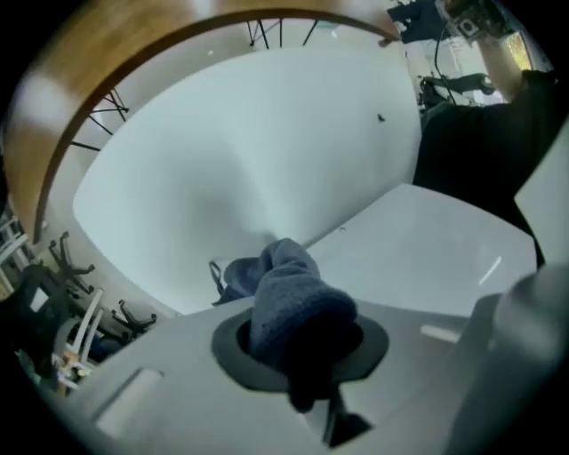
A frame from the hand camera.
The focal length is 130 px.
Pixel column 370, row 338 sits 63 millimeters from the camera.
